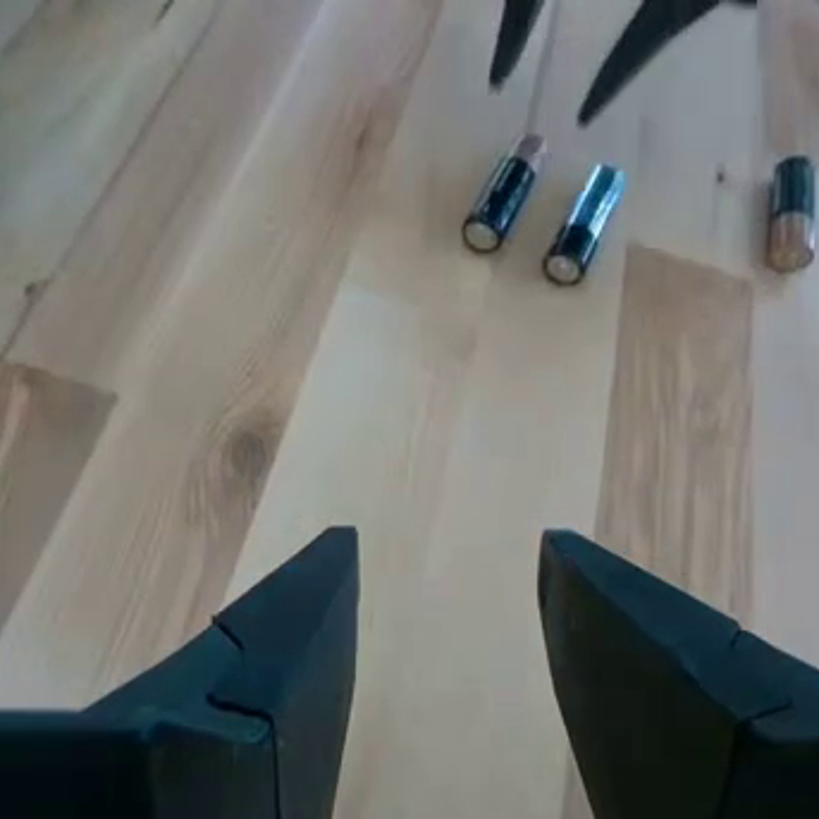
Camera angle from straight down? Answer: 33 degrees
